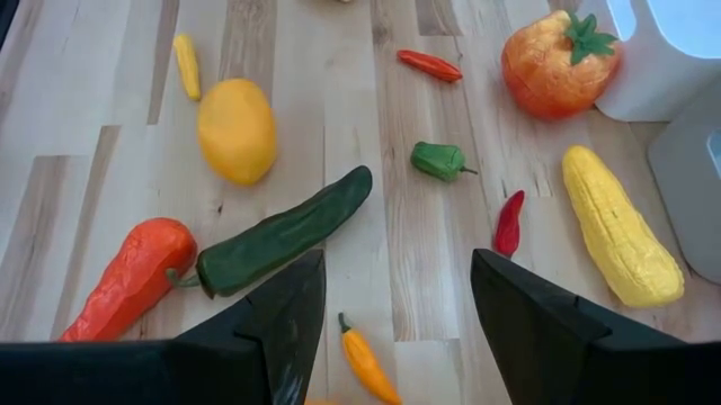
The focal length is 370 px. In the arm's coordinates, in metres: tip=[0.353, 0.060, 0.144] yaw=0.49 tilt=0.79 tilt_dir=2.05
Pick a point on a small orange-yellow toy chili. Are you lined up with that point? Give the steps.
Small orange-yellow toy chili: at (370, 366)
Going straight down, the gripper lands at: (378, 323)
Offset right in the picture ≈ -0.006 m
Offset up in the picture ≈ -0.025 m
Picture right, in the arm's axes = (cos(yaw), sin(yaw)) = (cos(0.49), sin(0.49)) = (0.882, 0.471)
Picture up, in the arm's axes = (-sin(yaw), cos(yaw)) = (-0.471, 0.882)
Move = offset right × picture right + offset up × picture up = -0.006 × (0.882, 0.471) + (-0.025) × (-0.471, 0.882) = (0.006, -0.025) m
New position = tip + move = (0.353, 0.060) + (0.006, -0.025) = (0.359, 0.035) m
Distance to move = √(0.006² + (-0.025)²) = 0.026 m
Lined up (within 0.02 m)? 0.026 ≥ 0.02, so no
